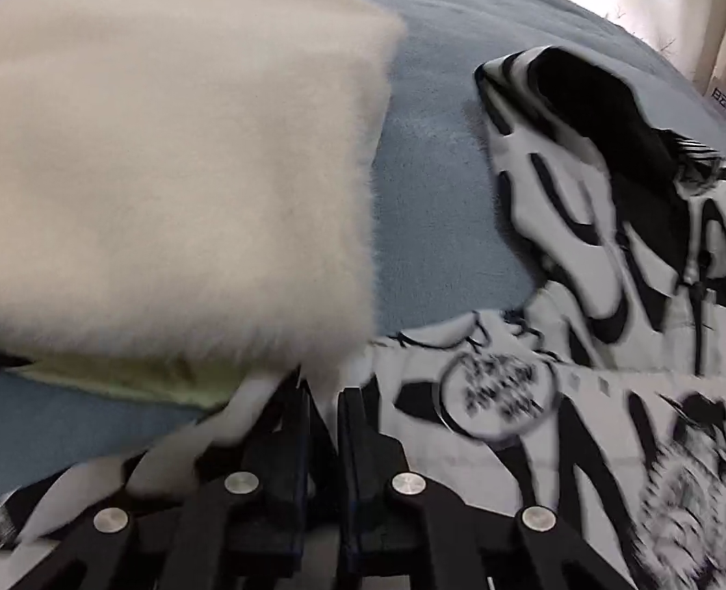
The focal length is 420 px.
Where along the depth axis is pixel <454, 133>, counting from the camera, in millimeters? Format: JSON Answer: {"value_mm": 277}
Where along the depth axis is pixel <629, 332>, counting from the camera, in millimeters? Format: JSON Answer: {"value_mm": 176}
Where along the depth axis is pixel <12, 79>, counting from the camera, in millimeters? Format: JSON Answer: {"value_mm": 114}
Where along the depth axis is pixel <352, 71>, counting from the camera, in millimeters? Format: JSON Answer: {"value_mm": 129}
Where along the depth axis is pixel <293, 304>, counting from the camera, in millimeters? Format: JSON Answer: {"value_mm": 103}
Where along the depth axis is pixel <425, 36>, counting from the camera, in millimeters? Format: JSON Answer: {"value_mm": 382}
